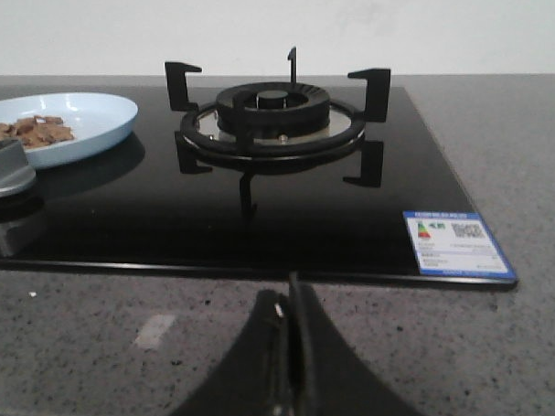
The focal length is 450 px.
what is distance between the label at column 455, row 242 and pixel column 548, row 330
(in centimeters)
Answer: 6.5 centimeters
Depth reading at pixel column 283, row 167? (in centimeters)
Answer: 35.3 centimeters
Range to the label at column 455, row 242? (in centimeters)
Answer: 25.6 centimeters
